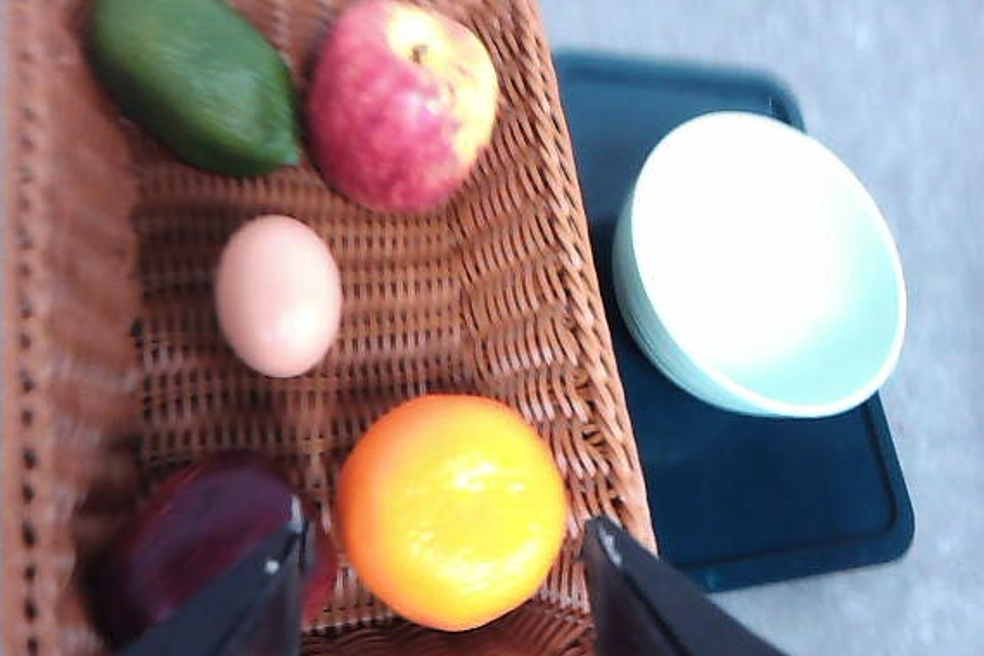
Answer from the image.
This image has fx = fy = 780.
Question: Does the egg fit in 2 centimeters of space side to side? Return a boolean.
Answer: false

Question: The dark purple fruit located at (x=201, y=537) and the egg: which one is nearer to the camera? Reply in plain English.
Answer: Should be the dark purple fruit.

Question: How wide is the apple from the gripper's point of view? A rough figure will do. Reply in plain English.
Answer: Looks like 7 centimeters.

